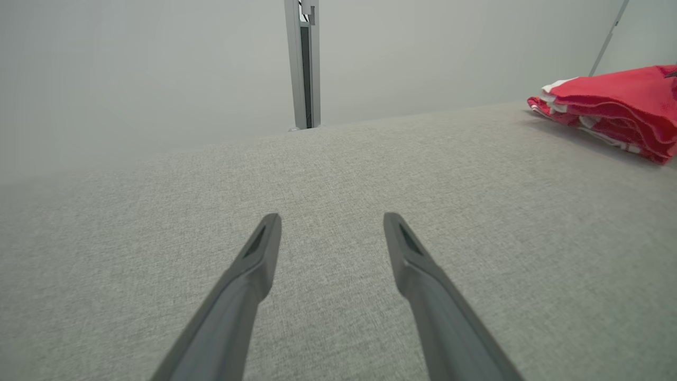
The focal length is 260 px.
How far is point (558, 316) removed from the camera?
0.459ft

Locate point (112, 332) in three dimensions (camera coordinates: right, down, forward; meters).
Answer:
(-0.118, 0.068, 0.132)

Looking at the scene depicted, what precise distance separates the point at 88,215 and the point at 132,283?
0.107 metres

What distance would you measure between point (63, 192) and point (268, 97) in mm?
466

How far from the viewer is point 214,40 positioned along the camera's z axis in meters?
0.521

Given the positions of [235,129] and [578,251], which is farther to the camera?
[235,129]

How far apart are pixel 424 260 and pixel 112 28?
667 millimetres

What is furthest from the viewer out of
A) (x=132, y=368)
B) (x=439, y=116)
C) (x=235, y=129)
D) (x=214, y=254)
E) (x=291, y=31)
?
(x=235, y=129)

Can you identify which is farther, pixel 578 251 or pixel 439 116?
pixel 439 116

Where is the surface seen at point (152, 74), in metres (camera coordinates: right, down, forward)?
(-0.376, -0.261, 0.516)

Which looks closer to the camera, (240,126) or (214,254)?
(214,254)

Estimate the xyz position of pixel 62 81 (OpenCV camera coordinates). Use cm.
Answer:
(-52.3, -23.1, 46.6)

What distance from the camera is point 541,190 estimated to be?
226mm

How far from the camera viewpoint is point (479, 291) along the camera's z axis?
0.151 meters

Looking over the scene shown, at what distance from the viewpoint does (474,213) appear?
0.203 meters

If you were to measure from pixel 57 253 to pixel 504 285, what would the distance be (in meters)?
0.301

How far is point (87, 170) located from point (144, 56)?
0.340 meters

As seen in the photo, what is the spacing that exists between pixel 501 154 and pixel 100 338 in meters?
0.360

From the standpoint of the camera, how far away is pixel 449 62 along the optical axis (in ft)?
2.371

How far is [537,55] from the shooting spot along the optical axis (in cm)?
80.2

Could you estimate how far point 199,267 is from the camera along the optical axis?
0.164 metres

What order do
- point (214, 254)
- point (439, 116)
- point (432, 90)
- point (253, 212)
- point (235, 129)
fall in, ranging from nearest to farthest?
1. point (214, 254)
2. point (253, 212)
3. point (439, 116)
4. point (235, 129)
5. point (432, 90)

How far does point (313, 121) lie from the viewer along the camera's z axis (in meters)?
0.705
